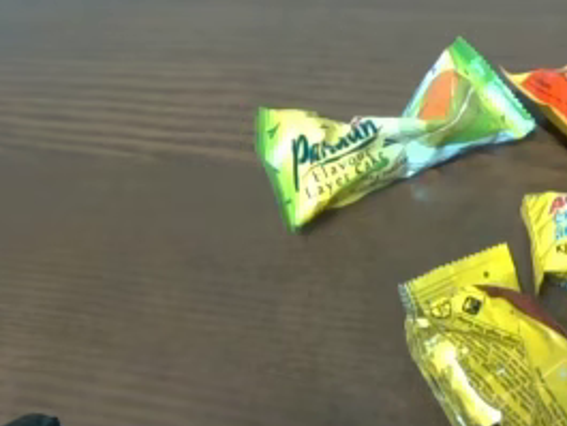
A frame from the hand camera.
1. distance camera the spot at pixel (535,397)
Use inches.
The camera is 8.0in from the spot at pixel (535,397).
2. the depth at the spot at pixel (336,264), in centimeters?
It's roughly 28.9cm from the lens.
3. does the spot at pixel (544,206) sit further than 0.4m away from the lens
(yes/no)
No
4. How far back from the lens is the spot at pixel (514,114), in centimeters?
The camera is 30.3cm from the spot at pixel (514,114).
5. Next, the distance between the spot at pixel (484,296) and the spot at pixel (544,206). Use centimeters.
5.8cm or so.
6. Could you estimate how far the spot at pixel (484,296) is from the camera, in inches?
8.9in or so.
